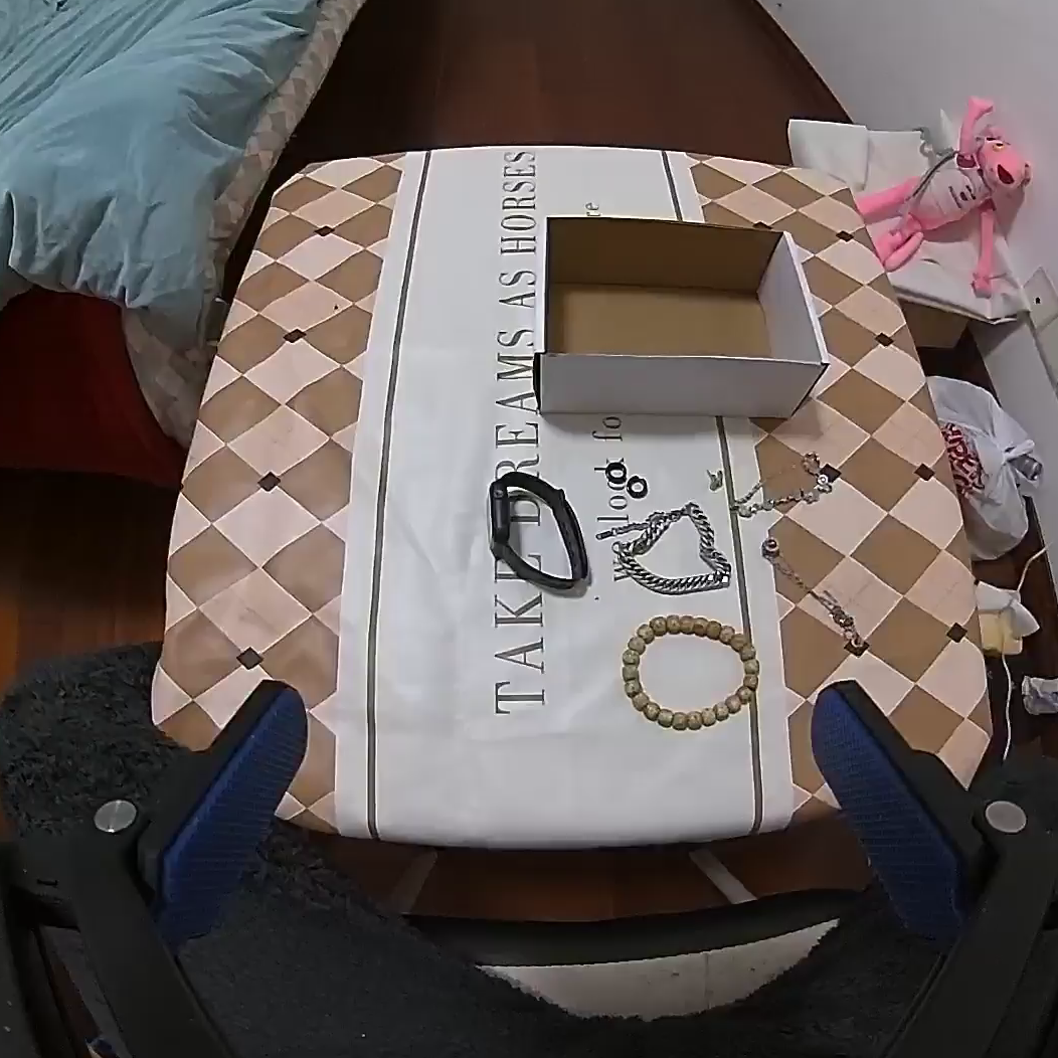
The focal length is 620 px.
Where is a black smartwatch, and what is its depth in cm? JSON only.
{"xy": [508, 482], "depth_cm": 36.6}
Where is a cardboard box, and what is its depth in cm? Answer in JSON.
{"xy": [670, 319], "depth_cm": 44.0}
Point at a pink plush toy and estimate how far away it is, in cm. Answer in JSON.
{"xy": [989, 169], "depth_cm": 66.3}
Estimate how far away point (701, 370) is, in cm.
36.0
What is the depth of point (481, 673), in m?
0.35
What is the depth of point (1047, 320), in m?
0.70
